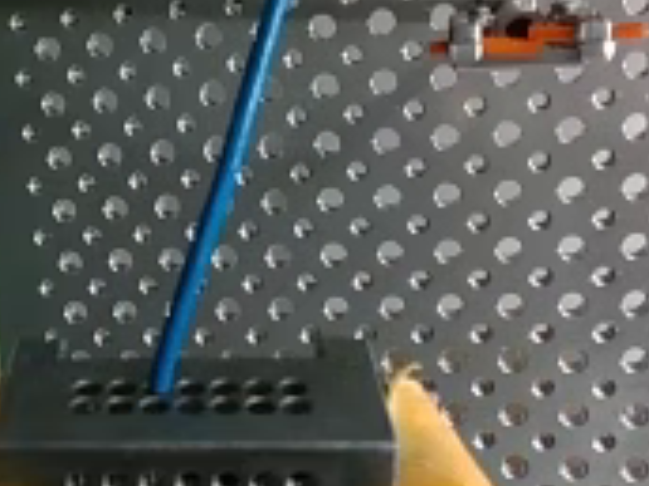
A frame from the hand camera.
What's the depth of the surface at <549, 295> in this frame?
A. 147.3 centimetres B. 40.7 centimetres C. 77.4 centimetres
B
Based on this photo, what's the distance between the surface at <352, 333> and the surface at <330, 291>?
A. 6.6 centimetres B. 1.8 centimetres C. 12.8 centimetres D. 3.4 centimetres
B
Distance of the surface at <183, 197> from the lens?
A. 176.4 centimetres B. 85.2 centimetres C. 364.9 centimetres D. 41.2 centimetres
D
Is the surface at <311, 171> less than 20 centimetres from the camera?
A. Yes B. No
B
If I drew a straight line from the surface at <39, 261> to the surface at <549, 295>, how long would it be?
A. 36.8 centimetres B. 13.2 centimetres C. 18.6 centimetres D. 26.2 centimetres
C
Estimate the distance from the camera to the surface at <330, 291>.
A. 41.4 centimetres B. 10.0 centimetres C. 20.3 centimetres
A
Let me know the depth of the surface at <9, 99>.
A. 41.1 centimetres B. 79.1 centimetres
A
